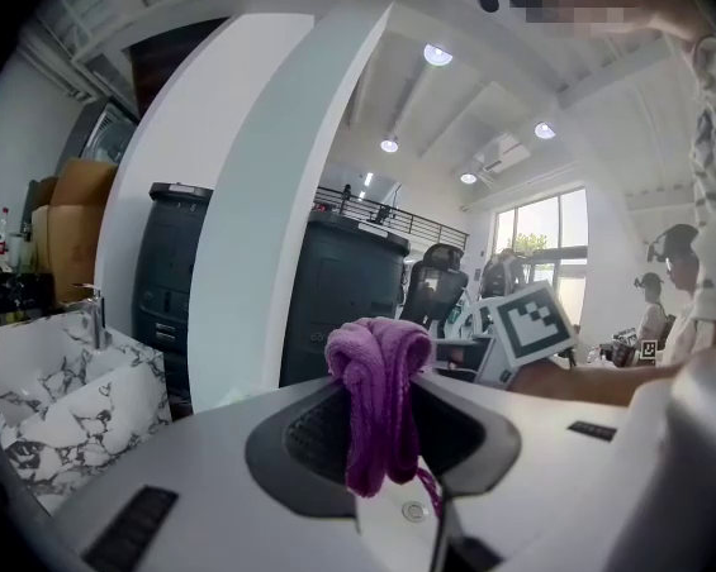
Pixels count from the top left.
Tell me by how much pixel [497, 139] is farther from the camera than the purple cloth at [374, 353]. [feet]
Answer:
10.6
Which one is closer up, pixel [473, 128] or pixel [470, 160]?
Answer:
pixel [473, 128]
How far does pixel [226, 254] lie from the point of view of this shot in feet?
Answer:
1.3
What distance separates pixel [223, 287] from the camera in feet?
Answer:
1.3
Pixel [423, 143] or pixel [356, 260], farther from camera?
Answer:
pixel [423, 143]
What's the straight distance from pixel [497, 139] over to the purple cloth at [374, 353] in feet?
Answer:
19.6
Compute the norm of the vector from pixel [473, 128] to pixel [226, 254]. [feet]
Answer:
20.0
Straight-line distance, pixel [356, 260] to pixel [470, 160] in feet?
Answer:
19.8
